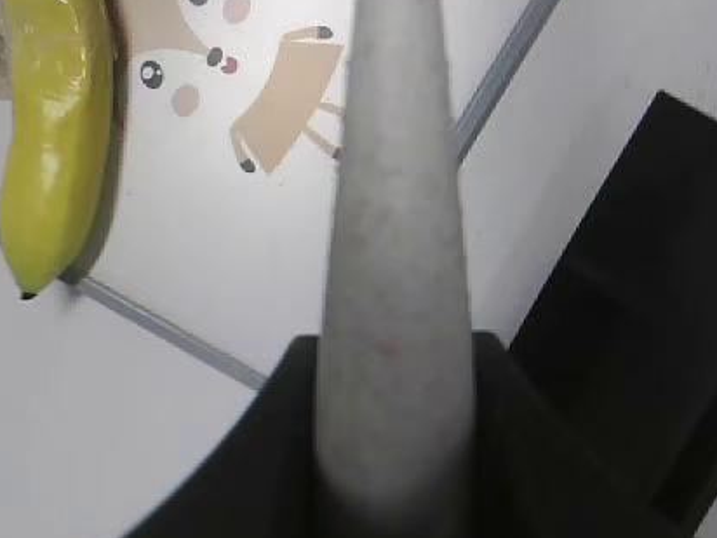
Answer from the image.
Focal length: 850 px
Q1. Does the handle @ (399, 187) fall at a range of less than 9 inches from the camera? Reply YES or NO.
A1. YES.

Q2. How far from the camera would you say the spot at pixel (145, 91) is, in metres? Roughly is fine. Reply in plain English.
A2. The spot at pixel (145, 91) is at a depth of 0.34 metres.

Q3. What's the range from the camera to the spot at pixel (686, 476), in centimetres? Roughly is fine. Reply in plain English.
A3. Measured from the camera, the spot at pixel (686, 476) is 23 centimetres away.

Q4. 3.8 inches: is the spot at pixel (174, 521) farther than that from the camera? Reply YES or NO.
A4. NO.

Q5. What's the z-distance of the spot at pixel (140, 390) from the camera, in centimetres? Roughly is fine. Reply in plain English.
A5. Looking through the camera, the spot at pixel (140, 390) is about 37 centimetres away.

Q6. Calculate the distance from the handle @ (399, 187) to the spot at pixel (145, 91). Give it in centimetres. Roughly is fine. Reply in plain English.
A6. Taking depth into account, the handle @ (399, 187) and the spot at pixel (145, 91) are 27 centimetres apart.

